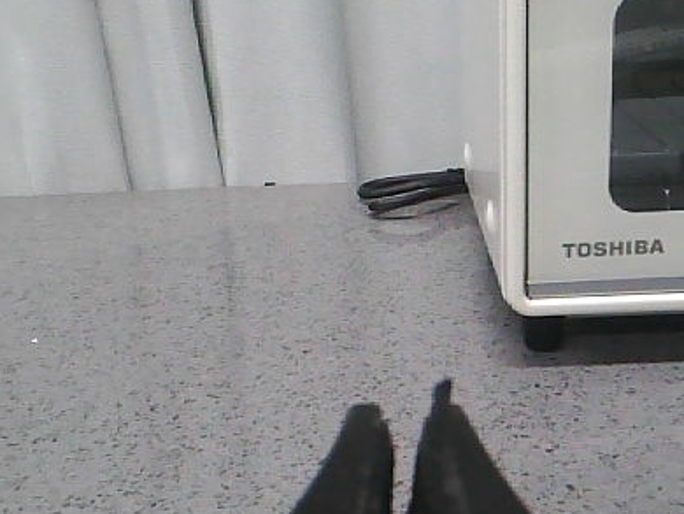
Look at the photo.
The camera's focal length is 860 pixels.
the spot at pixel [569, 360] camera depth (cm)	37.4
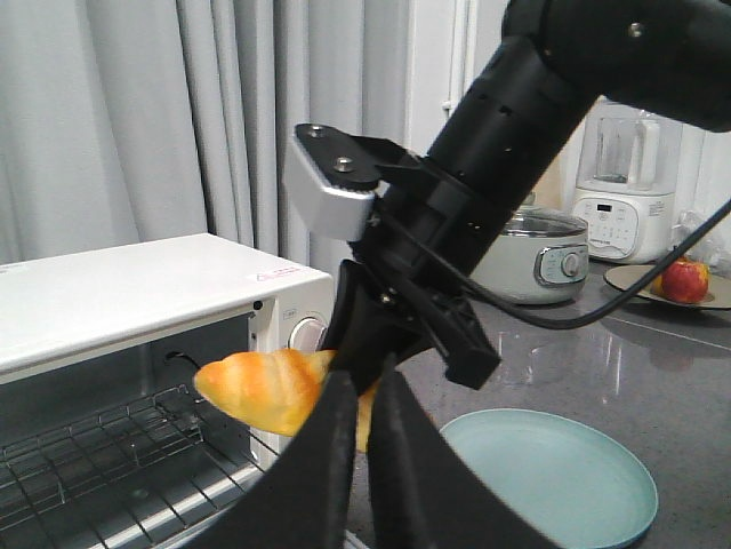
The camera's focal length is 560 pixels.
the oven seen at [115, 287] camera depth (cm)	43.9
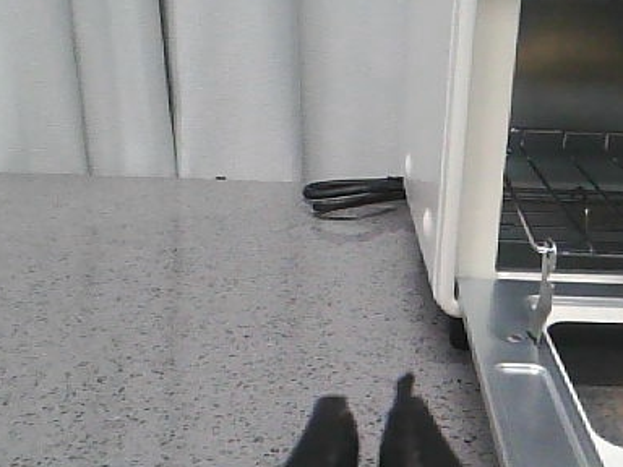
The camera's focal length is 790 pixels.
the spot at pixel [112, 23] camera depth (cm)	64.6
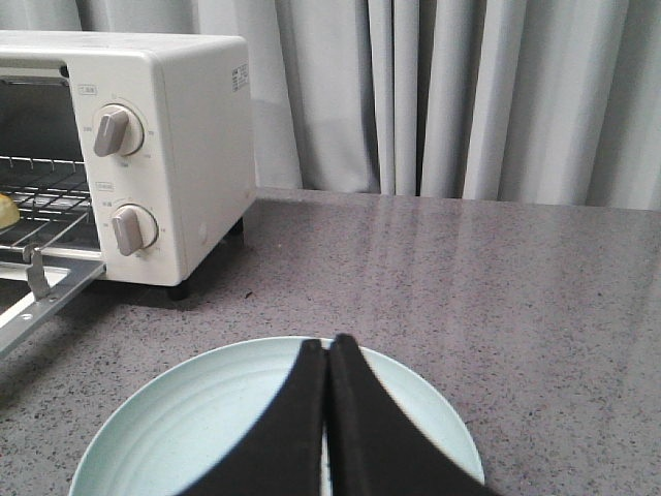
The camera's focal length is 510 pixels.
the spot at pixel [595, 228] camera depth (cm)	59.2
